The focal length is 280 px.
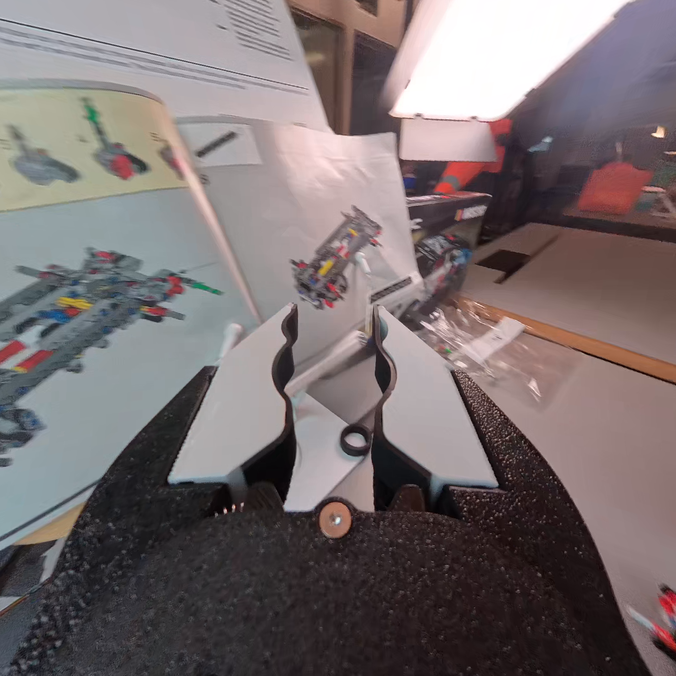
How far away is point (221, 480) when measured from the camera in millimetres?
62

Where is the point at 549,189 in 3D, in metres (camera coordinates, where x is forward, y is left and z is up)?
(2.934, -2.187, 1.532)

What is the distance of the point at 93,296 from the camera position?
0.15 m

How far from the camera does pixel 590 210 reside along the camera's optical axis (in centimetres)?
209.3

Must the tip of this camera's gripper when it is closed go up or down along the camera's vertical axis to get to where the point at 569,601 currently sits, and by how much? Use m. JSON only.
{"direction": "down", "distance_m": 0.057}

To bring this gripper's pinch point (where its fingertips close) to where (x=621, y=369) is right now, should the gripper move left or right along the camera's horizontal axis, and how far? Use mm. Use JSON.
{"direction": "right", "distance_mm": 518}

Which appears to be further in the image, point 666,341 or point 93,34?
point 666,341

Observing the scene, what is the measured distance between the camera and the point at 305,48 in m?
3.36

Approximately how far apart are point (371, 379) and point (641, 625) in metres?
0.36

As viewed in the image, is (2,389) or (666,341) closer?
(2,389)

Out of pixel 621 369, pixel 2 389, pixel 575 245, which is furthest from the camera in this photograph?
pixel 575 245

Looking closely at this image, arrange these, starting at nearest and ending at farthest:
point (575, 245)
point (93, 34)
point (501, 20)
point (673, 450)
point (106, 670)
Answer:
point (106, 670) < point (93, 34) < point (501, 20) < point (673, 450) < point (575, 245)

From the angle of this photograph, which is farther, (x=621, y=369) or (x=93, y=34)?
(x=621, y=369)

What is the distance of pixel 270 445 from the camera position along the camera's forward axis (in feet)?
0.23

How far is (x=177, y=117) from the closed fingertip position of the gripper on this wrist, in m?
0.17

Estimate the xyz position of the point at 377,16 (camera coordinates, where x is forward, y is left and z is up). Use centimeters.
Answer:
(368.4, -51.0, 417.8)

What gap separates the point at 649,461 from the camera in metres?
0.36

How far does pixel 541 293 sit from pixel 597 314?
123 millimetres

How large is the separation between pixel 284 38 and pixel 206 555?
1.215ft

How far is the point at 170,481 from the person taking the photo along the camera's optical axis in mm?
62

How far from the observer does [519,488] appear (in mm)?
61

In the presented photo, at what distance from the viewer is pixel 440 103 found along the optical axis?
44.9 centimetres

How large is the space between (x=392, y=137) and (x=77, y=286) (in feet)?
1.13

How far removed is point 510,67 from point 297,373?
50.7cm

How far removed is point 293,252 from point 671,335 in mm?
771

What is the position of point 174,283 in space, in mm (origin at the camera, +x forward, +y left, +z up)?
(169, 97, 33)

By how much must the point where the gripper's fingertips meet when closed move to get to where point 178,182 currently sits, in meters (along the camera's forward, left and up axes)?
(0.010, 0.091, 0.075)
